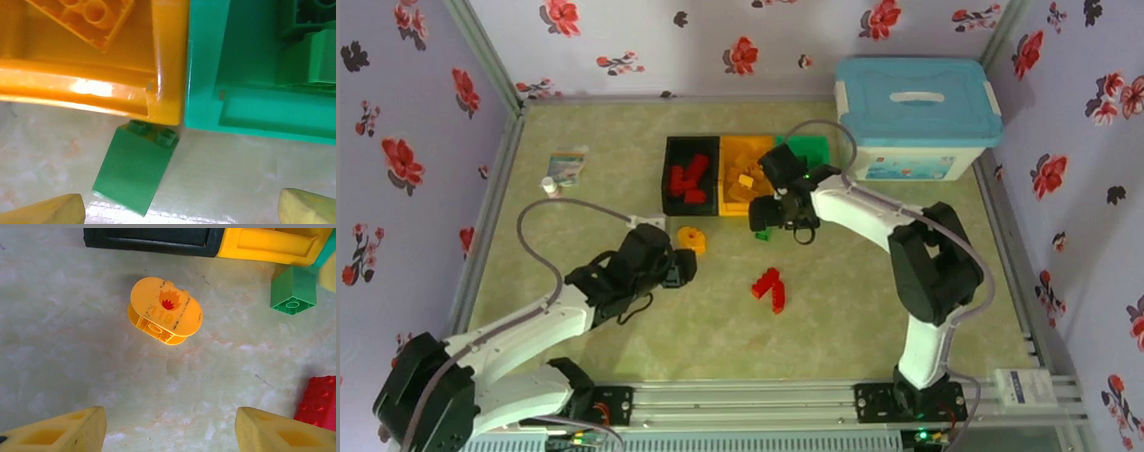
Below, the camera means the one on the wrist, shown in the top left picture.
Is the green lego located at <134, 174> found on the right side of the jaws from the camera's view? Answer yes or no.
Answer: No.
Would the green lego located at <134, 174> remain out ahead of the end effector after it moves 39 millimetres forward? Answer yes or no.
Answer: No.
